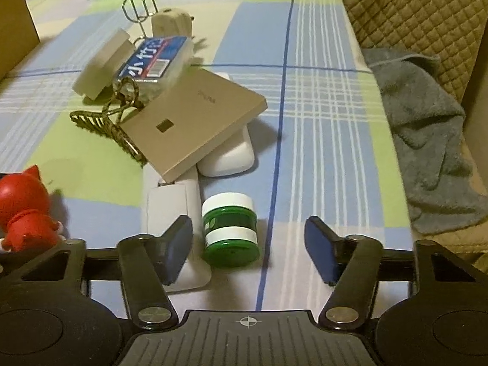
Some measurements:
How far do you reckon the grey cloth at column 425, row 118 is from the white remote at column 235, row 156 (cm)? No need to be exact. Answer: Just about 50 centimetres.
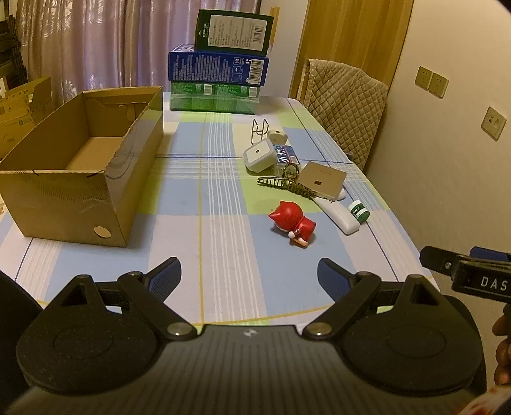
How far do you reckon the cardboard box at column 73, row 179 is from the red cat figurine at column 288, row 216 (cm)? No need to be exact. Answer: Just about 29 centimetres.
